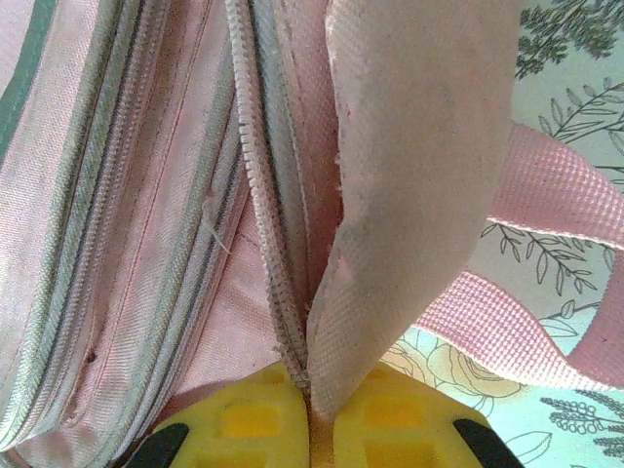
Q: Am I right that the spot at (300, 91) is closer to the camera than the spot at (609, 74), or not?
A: Yes
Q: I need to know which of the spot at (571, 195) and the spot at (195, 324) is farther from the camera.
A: The spot at (195, 324)
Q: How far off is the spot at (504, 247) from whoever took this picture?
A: 12.5 cm
